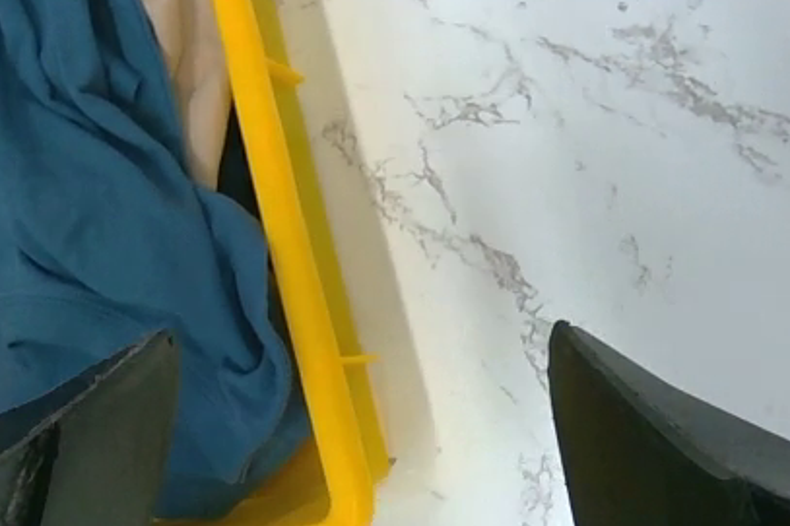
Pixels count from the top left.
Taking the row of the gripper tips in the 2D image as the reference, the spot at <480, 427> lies below it.
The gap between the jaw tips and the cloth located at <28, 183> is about 7.4 inches.
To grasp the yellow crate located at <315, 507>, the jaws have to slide left.
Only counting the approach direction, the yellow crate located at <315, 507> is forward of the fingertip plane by 1.0 inches.
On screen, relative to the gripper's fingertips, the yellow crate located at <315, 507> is lower.
